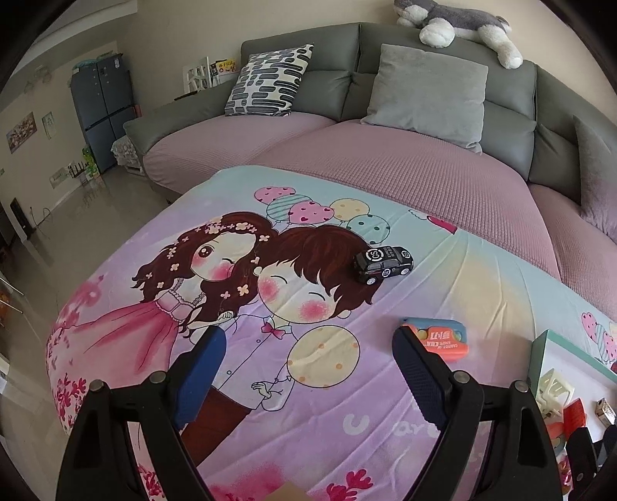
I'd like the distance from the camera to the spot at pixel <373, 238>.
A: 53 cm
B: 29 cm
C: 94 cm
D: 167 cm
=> B
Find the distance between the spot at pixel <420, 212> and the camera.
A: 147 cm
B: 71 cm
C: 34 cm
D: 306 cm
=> C
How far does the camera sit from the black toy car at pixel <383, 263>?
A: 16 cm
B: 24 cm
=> B
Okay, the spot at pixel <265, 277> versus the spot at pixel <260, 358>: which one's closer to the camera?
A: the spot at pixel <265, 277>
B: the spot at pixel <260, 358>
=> B
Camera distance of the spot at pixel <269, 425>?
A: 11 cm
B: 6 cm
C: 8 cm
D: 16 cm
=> D
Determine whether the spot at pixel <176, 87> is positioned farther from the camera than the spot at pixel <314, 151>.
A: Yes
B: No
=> A
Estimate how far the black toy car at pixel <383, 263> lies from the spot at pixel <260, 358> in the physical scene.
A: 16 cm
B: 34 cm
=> A
